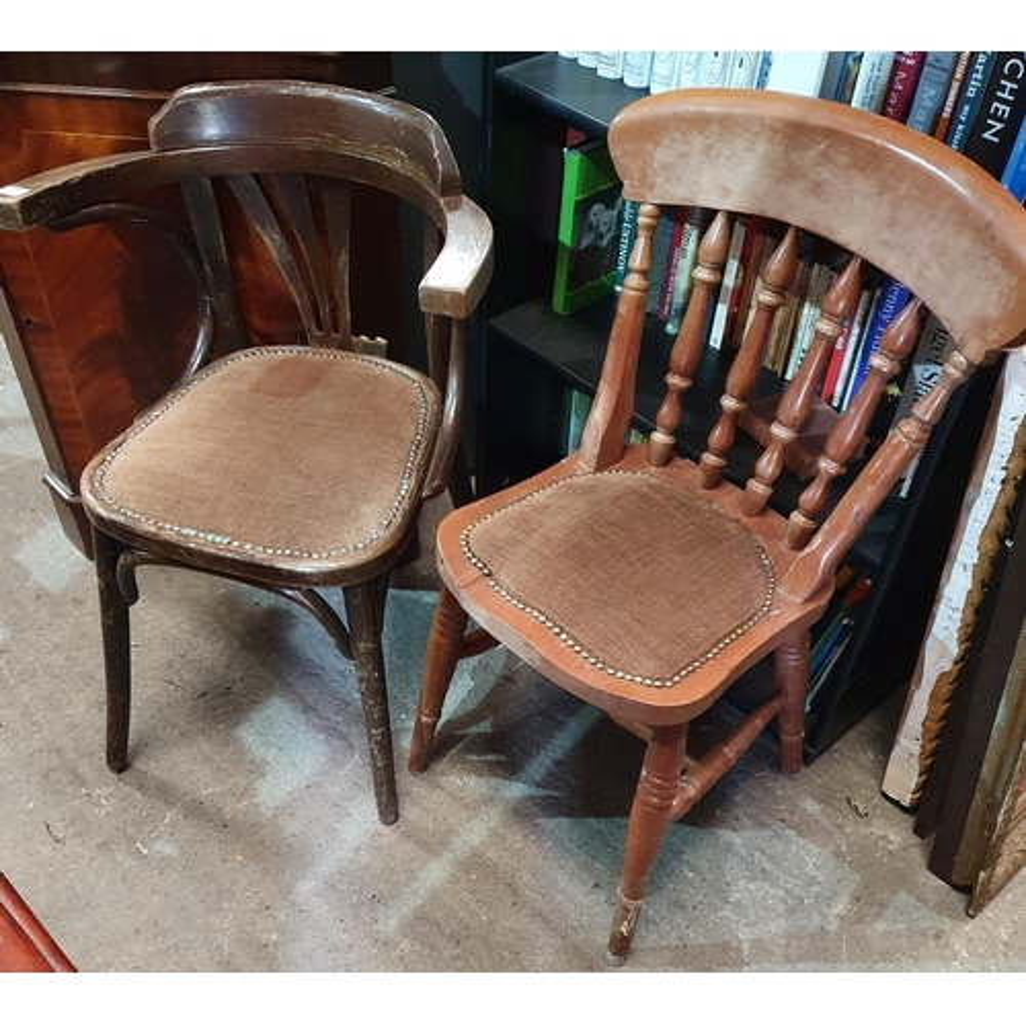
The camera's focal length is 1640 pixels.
Query: the chair spindle at <803, 386> broader than 0.013 m
Answer in JSON.
Result: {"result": true}
Query: Give an estimate of the overall length of the green book cover. Answer in m. Answer in JSON.
Result: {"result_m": 0.22}
Query: The chair spindle at <803, 386> vs the tan upholstered seat cushion at <275, 458>: which is larger in real life? Answer in JSON.
Result: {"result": "tan upholstered seat cushion"}
